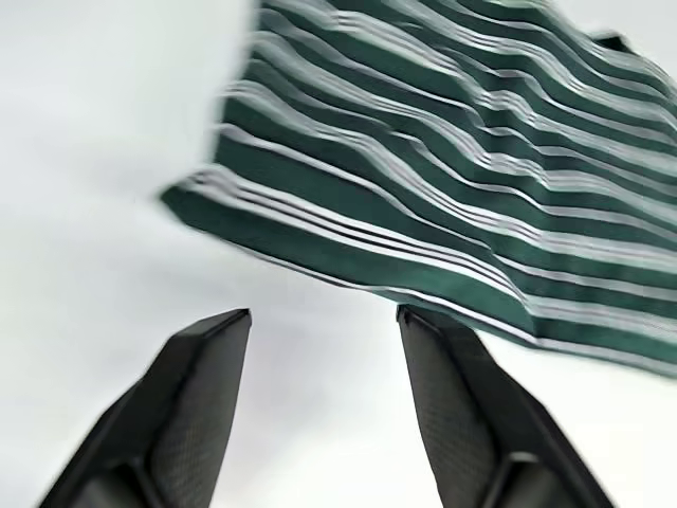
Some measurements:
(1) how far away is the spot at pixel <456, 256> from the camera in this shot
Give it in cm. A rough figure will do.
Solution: 18 centimeters
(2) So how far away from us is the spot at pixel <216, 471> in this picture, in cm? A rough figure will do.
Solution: 7 centimeters
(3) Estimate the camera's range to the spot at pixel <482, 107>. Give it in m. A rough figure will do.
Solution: 0.22 meters
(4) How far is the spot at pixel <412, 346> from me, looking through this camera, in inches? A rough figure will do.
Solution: 4 inches
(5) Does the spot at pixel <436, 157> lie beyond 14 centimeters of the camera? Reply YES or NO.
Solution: YES
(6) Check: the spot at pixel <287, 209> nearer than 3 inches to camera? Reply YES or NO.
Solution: NO
